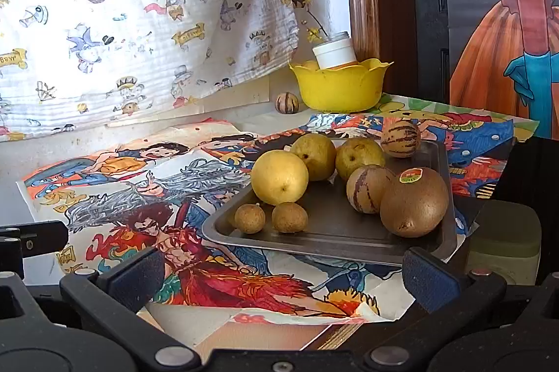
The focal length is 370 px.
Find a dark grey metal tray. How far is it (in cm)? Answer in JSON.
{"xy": [328, 231], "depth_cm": 30.6}
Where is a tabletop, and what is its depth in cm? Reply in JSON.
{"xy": [191, 329], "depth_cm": 20.1}
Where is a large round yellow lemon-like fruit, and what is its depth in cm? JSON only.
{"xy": [279, 177], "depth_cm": 33.9}
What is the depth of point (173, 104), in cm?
61.4
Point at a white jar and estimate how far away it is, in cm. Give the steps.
Location: (334, 50)
Opposite edges: (314, 56), (352, 45)
Size in pixels = √((352 − 314)² + (56 − 45)²) = 40 px
Physical size ≈ 7.9 cm
Depth = focal length × physical size / size in pixels = 370 × 7.9 / 40 = 73.1 cm
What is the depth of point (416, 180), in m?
0.26
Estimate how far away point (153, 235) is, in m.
0.30
